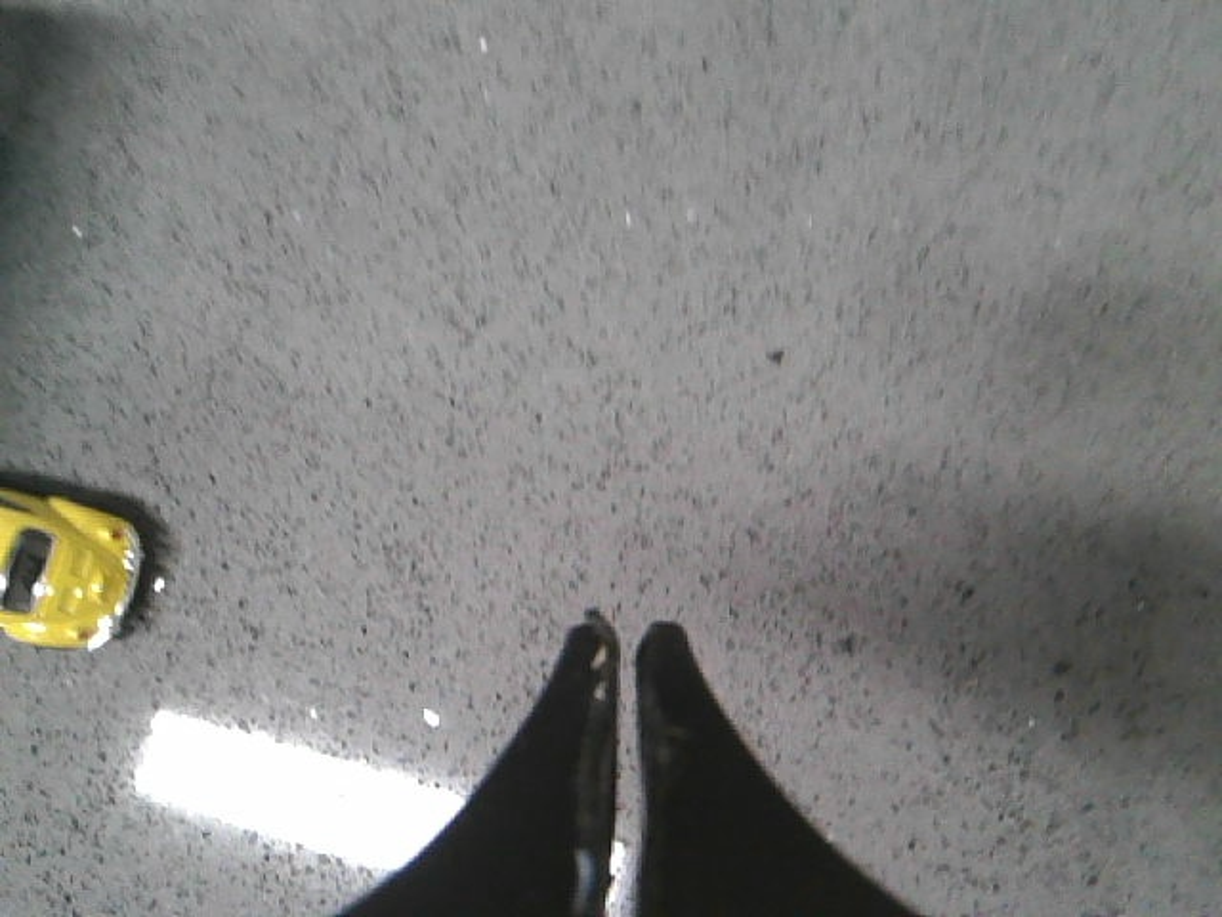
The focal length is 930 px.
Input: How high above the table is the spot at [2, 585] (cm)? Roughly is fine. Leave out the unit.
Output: 3
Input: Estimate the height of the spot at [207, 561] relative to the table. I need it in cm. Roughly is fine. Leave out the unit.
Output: 0
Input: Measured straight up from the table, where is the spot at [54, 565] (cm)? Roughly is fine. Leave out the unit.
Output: 3
